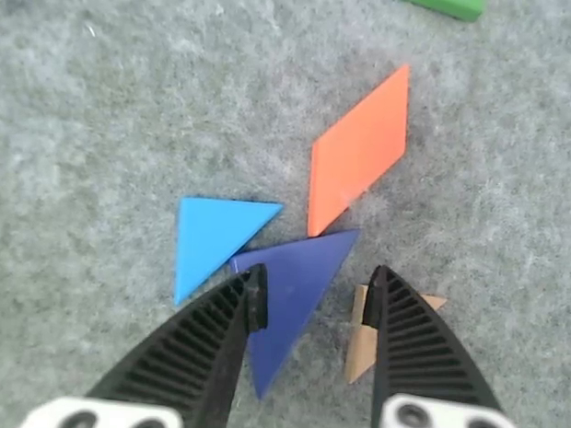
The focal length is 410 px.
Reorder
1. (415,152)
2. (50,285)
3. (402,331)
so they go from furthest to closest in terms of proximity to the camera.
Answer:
1. (415,152)
2. (50,285)
3. (402,331)

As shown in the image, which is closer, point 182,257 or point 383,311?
point 383,311

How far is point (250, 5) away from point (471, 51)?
0.096 meters

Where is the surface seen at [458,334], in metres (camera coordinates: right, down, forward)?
(0.071, 0.049, 0.169)

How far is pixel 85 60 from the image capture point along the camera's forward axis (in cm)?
13.7

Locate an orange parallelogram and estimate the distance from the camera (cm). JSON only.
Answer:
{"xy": [357, 151], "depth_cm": 15.3}

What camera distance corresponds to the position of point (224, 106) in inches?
5.82

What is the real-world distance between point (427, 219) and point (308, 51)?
81 mm

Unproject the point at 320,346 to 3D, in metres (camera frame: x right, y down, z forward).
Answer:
(0.013, 0.049, 0.153)

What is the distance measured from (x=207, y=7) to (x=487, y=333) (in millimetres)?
168

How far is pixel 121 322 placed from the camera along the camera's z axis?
137mm

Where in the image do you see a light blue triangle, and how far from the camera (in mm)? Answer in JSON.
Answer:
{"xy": [207, 243], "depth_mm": 137}

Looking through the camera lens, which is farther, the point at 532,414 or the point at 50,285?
the point at 532,414

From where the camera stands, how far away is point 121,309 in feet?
0.449

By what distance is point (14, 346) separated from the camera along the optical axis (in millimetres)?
129

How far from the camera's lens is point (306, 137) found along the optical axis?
15.5cm

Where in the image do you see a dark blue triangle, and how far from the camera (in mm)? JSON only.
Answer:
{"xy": [290, 284], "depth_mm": 143}

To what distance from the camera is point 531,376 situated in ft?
0.579

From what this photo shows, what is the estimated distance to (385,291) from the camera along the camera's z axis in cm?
11.8
